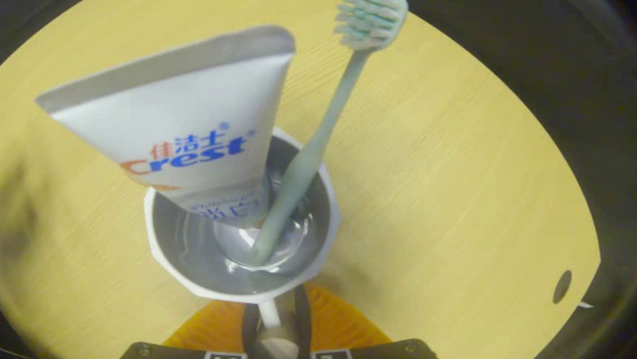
### Answer this for the image: the spot at column 485, row 88 closer to the camera than the spot at column 128, row 198?
no

### Check whether the spot at column 373, row 125 lies at a greater depth than the spot at column 219, row 307.
yes

### From where the camera is, is the spot at column 416, row 226 the more distant one compared to the spot at column 301, row 62?
no

### Tell me how far into the scene the spot at column 94, row 289 sits, measured from the camera.
The spot at column 94, row 289 is at a depth of 15.4 cm.

